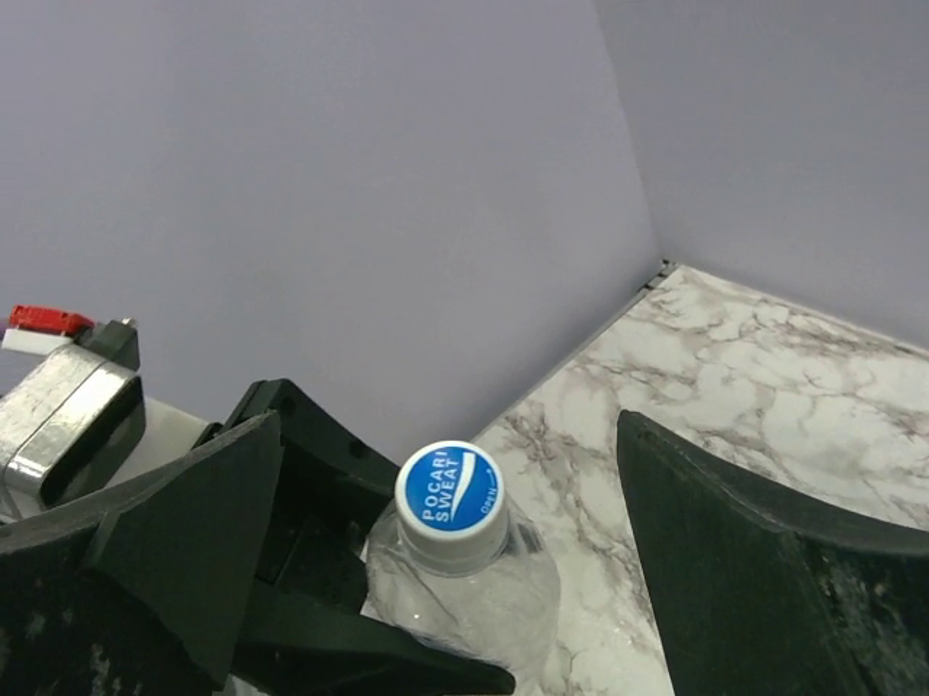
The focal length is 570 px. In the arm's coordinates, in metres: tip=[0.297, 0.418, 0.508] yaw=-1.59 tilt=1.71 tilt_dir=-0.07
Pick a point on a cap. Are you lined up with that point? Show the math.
Cap: at (450, 493)
Spot straight below the gripper: (462, 450)
Gap right in the image ≈ -0.004 m
Gap up in the image ≈ -0.012 m
Image right, in the arm's axes = (cos(yaw), sin(yaw)) = (cos(-1.59), sin(-1.59)) = (-0.019, -1.000)
Image up, in the arm's axes = (-sin(yaw), cos(yaw)) = (1.000, -0.019)
Move = gap right × image right + gap up × image up = -0.004 × (-0.019, -1.000) + (-0.012) × (1.000, -0.019) = (-0.012, 0.004) m
Target = tip + move = (0.297, 0.418) + (-0.012, 0.004) = (0.285, 0.422) m
Length of the move = √((-0.012)² + 0.004²) = 0.013 m
Lined up (within 0.02 m)? 0.013 < 0.02, so yes
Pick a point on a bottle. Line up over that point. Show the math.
Bottle: at (462, 572)
Spot straight below the gripper: (462, 450)
Gap right in the image ≈ -0.011 m
Gap up in the image ≈ -0.021 m
Image right, in the arm's axes = (cos(yaw), sin(yaw)) = (cos(-1.59), sin(-1.59)) = (-0.019, -1.000)
Image up, in the arm's axes = (-sin(yaw), cos(yaw)) = (1.000, -0.019)
Move = gap right × image right + gap up × image up = -0.011 × (-0.019, -1.000) + (-0.021) × (1.000, -0.019) = (-0.021, 0.011) m
Target = tip + move = (0.297, 0.418) + (-0.021, 0.011) = (0.276, 0.429) m
Length of the move = √((-0.021)² + 0.011²) = 0.024 m
Lined up before the move (within 0.02 m)? 0.024 ≥ 0.02, so no
